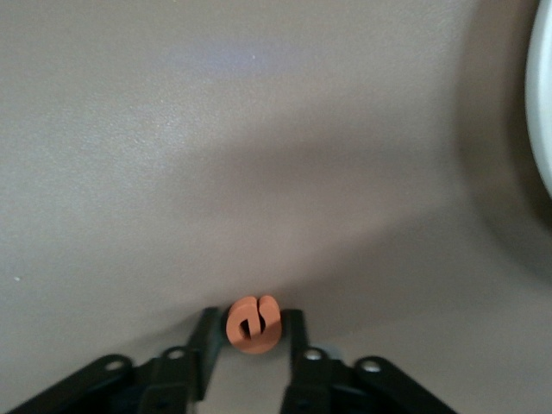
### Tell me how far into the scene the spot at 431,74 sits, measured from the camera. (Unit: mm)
140 mm.

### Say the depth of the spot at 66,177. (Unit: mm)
144 mm.

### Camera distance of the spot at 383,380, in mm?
102 mm.

